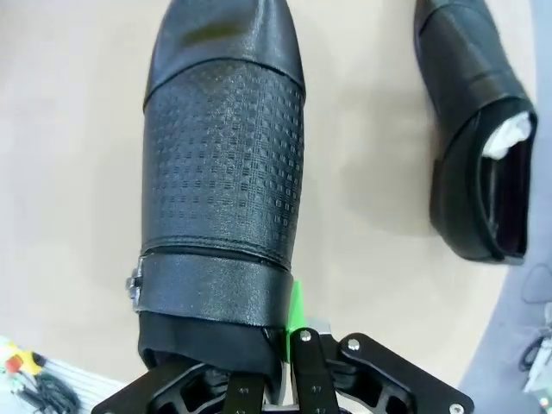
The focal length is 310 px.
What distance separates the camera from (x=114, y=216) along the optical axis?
29.3 cm

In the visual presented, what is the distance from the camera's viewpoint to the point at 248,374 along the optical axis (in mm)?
89

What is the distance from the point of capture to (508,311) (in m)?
1.27

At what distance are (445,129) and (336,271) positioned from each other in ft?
0.53

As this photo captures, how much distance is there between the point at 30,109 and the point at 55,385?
0.69 meters

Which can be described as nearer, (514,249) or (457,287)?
(514,249)

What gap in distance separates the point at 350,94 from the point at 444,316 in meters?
0.25

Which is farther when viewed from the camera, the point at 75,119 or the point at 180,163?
the point at 75,119

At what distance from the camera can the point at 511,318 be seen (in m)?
1.28

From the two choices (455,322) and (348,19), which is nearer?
(348,19)

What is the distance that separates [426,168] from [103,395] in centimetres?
77.5

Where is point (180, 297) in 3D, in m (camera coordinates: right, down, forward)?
(-0.030, 0.027, 0.093)

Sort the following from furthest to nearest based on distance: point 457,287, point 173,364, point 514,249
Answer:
point 457,287 > point 514,249 > point 173,364

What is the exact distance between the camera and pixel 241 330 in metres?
0.09

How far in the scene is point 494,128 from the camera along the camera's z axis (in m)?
0.16

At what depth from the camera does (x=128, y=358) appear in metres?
0.34

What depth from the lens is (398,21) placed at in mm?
228

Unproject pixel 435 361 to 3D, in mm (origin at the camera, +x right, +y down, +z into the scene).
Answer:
(194, 182, 318)

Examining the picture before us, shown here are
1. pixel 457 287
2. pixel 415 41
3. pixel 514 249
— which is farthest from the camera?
pixel 457 287

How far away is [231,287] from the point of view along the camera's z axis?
9.4cm

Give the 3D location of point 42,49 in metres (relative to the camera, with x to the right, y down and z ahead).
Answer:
(-0.266, -0.186, 0.248)

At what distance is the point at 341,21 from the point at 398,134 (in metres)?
0.11

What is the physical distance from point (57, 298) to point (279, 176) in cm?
38.5
